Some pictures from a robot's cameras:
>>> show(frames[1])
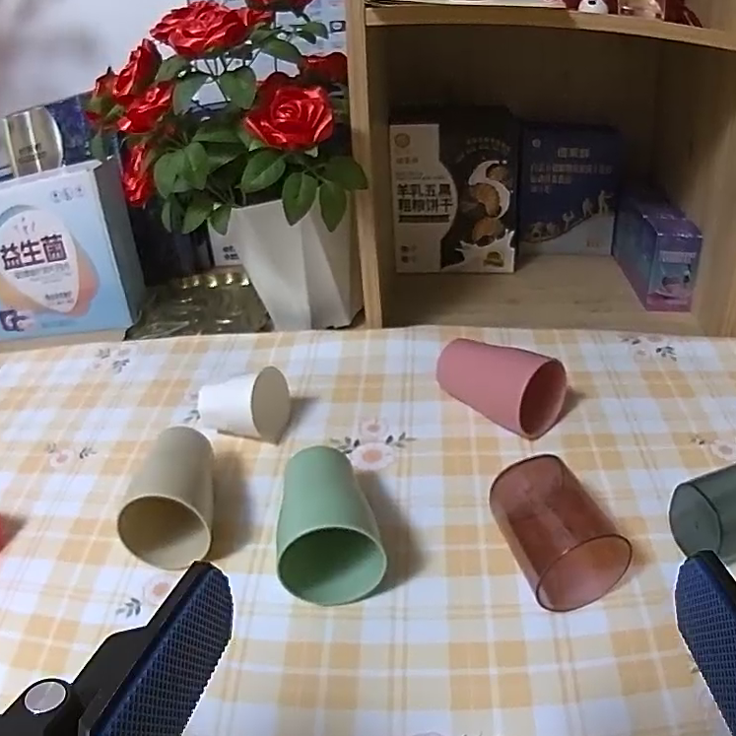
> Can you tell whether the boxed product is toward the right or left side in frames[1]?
right
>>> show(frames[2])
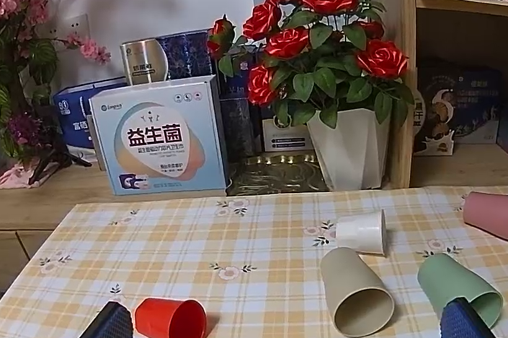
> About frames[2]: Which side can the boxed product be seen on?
left
